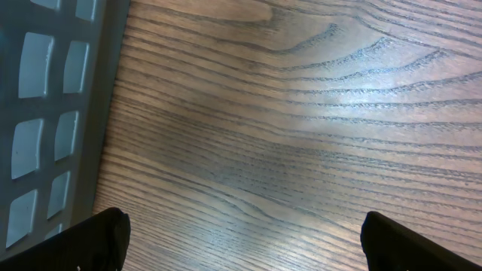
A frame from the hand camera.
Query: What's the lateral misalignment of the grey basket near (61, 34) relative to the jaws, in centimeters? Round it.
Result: left by 8
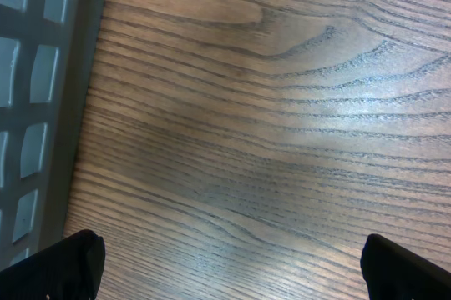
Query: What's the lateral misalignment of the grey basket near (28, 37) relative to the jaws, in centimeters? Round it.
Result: left by 8
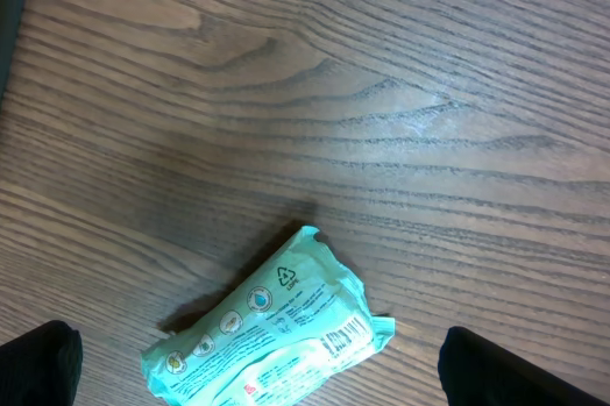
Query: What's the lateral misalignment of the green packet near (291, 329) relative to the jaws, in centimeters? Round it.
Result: right by 2
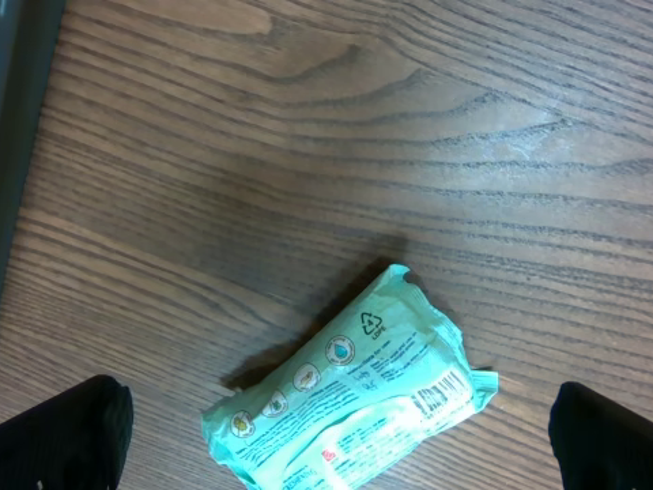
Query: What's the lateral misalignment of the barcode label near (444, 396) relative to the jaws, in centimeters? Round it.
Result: right by 5
